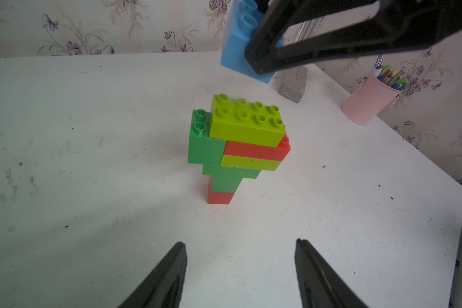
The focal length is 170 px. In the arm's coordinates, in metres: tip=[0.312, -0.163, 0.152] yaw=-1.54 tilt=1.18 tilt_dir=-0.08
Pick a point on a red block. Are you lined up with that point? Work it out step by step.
Red block: at (234, 144)
Where the gripper would land if it went straight down: (212, 279)
Error right in the image: about -0.009 m, ignoring height (the point only appears right of the landing spot because of the viewpoint)
Error up in the image: about 0.068 m
Image right, in the arm's axes = (cos(yaw), sin(yaw)) = (cos(-1.54), sin(-1.54)) = (0.031, -1.000)
Image up, in the arm's axes = (-sin(yaw), cos(yaw)) = (1.000, 0.031)
Move = error right * image right + error up * image up = -0.009 * (0.031, -1.000) + 0.068 * (1.000, 0.031) = (0.068, 0.011) m
New position = tip + move = (0.312, -0.163) + (0.068, 0.011) = (0.380, -0.152) m
Distance to move = sqrt(0.068^2 + 0.011^2) = 0.069 m
Lined up (within 0.02 m)? 0.069 >= 0.02, so no
